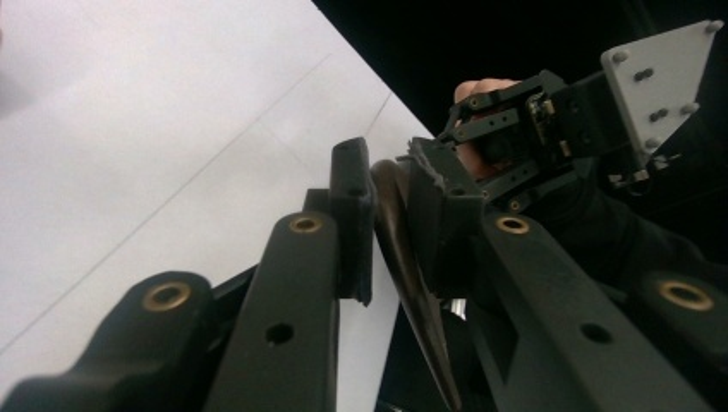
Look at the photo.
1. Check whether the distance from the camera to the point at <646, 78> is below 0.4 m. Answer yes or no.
yes
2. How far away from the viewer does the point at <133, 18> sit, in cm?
26.9 cm
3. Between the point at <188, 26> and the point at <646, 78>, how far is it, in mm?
321 mm
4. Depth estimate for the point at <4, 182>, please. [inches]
7.0 in
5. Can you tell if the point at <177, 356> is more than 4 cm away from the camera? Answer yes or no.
yes
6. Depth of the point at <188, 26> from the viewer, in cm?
30.4 cm
